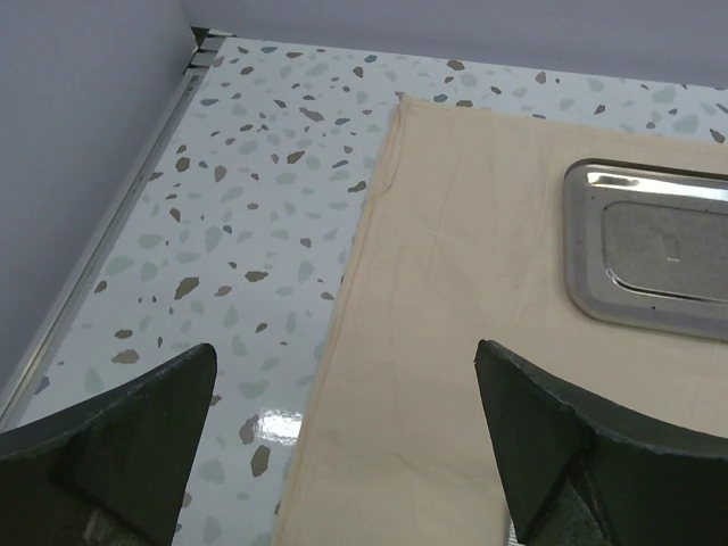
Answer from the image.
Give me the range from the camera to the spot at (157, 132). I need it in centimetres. It's roughly 47.8 cm from the lens.
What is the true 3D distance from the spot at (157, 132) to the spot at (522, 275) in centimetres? Straight line: 40.6 cm.
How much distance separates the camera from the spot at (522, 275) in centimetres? Somewhere near 36.3 cm.
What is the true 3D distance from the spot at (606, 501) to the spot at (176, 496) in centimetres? Roughly 10.2 cm.
